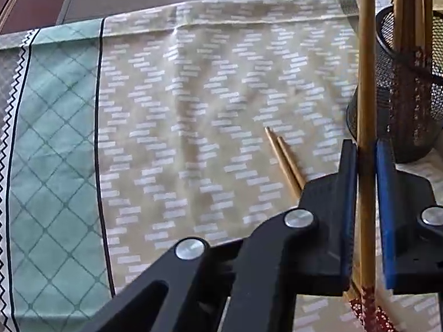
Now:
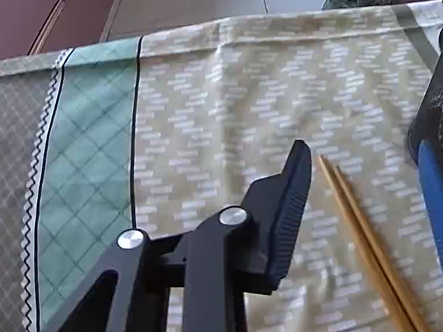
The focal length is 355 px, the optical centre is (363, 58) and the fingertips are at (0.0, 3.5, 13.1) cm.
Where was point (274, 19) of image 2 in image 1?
[227, 4]
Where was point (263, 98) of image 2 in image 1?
[215, 76]
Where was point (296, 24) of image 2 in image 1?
[247, 9]
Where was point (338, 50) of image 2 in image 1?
[284, 33]
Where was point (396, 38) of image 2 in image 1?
[339, 24]
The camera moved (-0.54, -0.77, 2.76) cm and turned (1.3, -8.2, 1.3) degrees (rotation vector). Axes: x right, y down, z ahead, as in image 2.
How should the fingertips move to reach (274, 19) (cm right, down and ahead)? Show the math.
In image 1: (227, 4)
Lens distortion: too large to triangulate
Depth ≈ 34.9 cm
Right of the camera ≈ -9.0 cm
Down from the camera ≈ -3.9 cm
From the fingertips = (right, down, depth) − fingertips = (-9.0, -3.9, 34.9) − (0.0, 3.5, 13.1) = (-9.0, -7.4, 21.8) cm
Between the fingers? no
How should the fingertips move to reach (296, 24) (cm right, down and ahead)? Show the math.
In image 1: (247, 9)
Lens distortion: small
Without the rotation = (247, 9) rotated by (-1.3, 8.2, -1.3) degrees = (300, 21)
Shift in x = 300 − 296 = 4 px, too small to triangulate
Depth ≈ 35.5 cm
Right of the camera = (x − centre x) × depth ÷ focal length = (296 − 363) × 35.5 ÷ 355 = -6.7 cm
Down from the camera = (y − centre y) × depth ÷ focal length = (24 − 58) × 35.5 ÷ 355 = -3.4 cm
From the fingertips = (right, down, depth) − fingertips = (-6.7, -3.4, 35.5) − (0.0, 3.5, 13.1) = (-6.7, -6.9, 22.4) cm
Between the fingers? no
